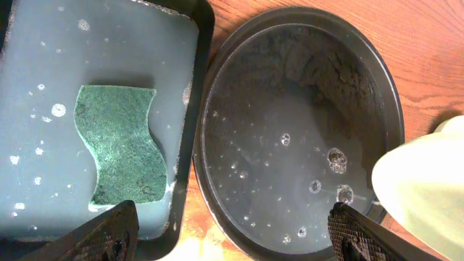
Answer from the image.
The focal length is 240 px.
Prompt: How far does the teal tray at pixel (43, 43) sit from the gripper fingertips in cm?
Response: roughly 24.8 cm

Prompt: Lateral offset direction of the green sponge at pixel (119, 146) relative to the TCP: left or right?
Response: left

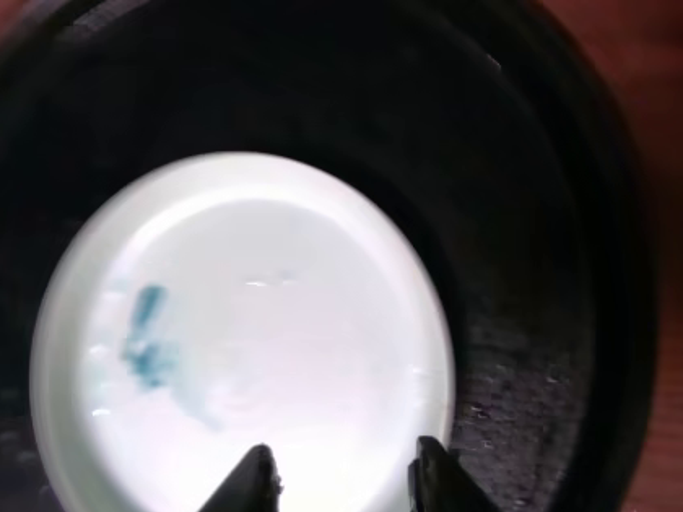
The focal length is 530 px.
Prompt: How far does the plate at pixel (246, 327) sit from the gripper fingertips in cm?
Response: roughly 14.3 cm

